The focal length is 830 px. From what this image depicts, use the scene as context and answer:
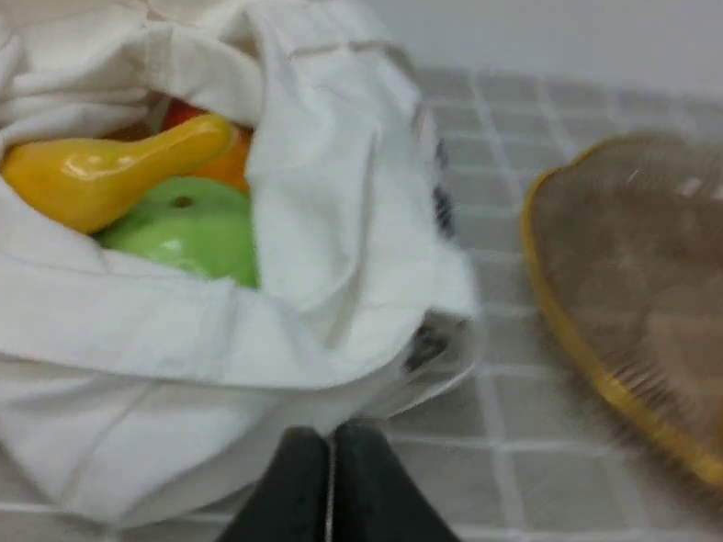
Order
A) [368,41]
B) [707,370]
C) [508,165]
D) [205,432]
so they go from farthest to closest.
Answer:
1. [508,165]
2. [707,370]
3. [368,41]
4. [205,432]

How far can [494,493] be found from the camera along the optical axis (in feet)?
0.978

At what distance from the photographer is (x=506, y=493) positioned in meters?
0.299

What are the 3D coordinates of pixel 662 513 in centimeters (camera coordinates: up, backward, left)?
(-8.8, -30.8, -10.9)

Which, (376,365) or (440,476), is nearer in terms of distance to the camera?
(376,365)

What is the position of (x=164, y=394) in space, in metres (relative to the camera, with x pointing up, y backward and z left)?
(-0.034, -0.226, 0.054)

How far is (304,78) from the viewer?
28.3 centimetres

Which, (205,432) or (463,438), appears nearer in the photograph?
(205,432)

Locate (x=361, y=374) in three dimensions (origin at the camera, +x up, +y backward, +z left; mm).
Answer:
(-29, -234, 0)

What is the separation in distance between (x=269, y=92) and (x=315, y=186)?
3.8 cm

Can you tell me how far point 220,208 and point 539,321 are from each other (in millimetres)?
167

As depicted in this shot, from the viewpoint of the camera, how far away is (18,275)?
0.226 meters

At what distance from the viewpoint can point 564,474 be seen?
0.312 metres

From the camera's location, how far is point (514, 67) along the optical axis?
0.579 m

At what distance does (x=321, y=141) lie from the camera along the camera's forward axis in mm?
272

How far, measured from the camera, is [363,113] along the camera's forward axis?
0.922ft

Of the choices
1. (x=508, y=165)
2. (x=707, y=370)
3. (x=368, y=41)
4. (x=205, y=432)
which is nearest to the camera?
(x=205, y=432)

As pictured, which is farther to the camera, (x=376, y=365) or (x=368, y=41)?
(x=368, y=41)

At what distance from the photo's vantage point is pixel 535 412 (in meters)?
0.332

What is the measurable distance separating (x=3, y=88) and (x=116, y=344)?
0.399ft

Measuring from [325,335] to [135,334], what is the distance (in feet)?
0.180

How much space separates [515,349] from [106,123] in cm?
19.3

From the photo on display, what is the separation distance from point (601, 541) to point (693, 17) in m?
0.410
